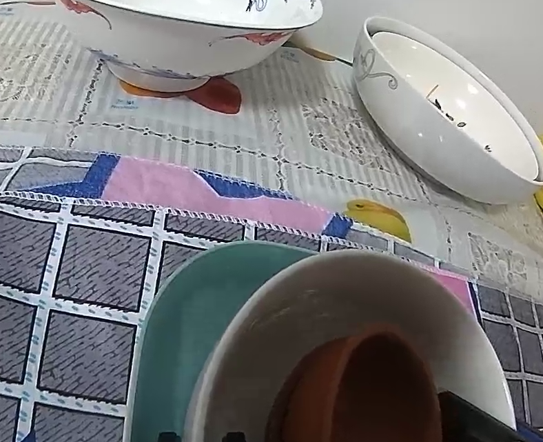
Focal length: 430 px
1. I want to know how far the spot at (469, 428) is from the camera.
A: 4.7 in
B: 2.3 in
C: 1.7 in
D: 3.3 in
A
2. What distance is the spot at (64, 145) from the camera at?
A: 8.2 in
B: 23.2 in
C: 13.8 in
A
3. Which one is farther, camera-wise: the spot at (129, 41) or the spot at (542, 204)?
A: the spot at (542, 204)
B: the spot at (129, 41)
A
4. Looking at this photo, is the spot at (340, 280) farther from the camera than the spot at (119, 345)?
A: Yes
B: No
B
